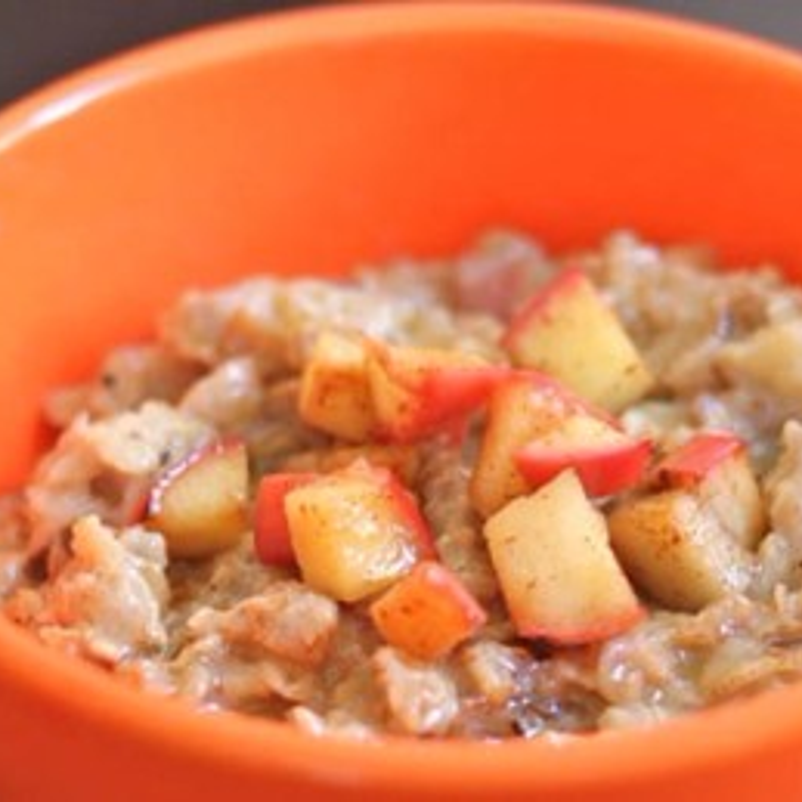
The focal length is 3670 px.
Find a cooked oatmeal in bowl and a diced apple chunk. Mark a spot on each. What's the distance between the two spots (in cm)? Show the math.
Cooked oatmeal in bowl: pixel (475, 493), depth ≈ 40.9 cm
Diced apple chunk: pixel (558, 568), depth ≈ 38.8 cm
Offset across the image ≈ 1.1 cm
Depth offset = 40.9 − 38.8 = 2.1 cm
Total distance = √(offset across the image² + depth offset²) = √(1.1² + 2.1²) = 2.4 cm
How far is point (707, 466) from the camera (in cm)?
40.4
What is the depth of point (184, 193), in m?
0.47
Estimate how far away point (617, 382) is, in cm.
43.1
